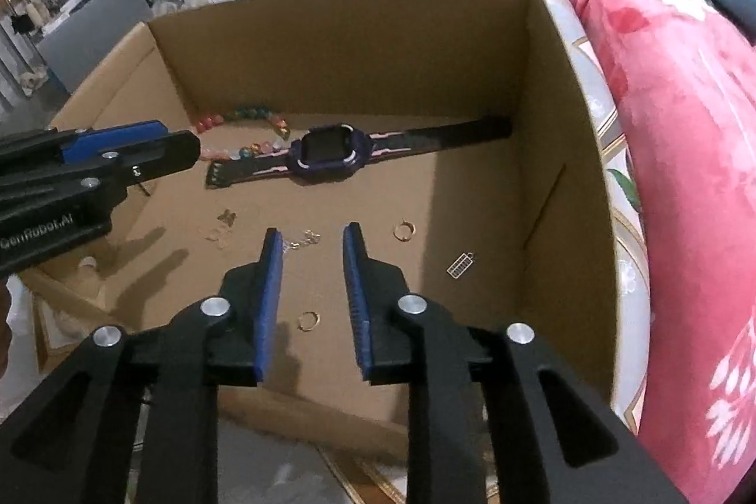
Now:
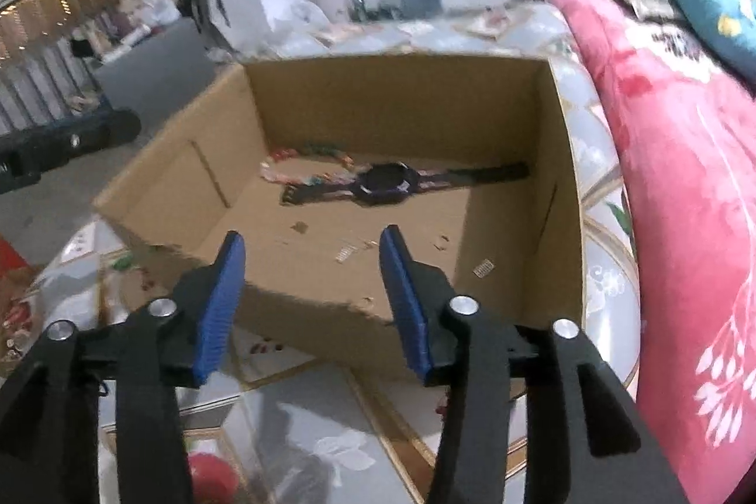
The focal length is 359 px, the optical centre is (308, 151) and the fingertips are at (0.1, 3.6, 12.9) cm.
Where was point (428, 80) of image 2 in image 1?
[381, 17]
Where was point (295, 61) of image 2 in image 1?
[223, 4]
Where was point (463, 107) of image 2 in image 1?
[425, 49]
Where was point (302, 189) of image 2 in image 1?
[229, 166]
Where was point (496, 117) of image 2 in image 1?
[468, 61]
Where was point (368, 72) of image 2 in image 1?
[308, 12]
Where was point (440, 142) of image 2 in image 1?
[398, 94]
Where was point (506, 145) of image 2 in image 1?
[483, 94]
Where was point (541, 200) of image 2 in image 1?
[535, 168]
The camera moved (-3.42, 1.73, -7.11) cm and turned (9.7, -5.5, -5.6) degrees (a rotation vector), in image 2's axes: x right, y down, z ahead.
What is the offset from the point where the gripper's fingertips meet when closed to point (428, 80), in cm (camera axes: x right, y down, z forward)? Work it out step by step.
Match in image 1: (381, 17)
Lens distortion: too large to triangulate
Depth by eye ≈ 29.5 cm
Right of the camera ≈ 10.4 cm
Down from the camera ≈ -6.1 cm
From the fingertips = (right, down, depth) − fingertips = (10.4, -6.1, 29.5) − (0.1, 3.6, 12.9) = (10.3, -9.7, 16.6) cm
Between the fingers? no
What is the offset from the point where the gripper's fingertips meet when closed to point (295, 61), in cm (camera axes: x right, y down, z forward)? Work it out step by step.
Match in image 1: (223, 4)
Lens distortion: too large to triangulate
Depth by eye ≈ 34.6 cm
Right of the camera ≈ -1.3 cm
Down from the camera ≈ -8.9 cm
From the fingertips = (right, down, depth) − fingertips = (-1.3, -8.9, 34.6) − (0.1, 3.6, 12.9) = (-1.4, -12.5, 21.7) cm
Between the fingers? no
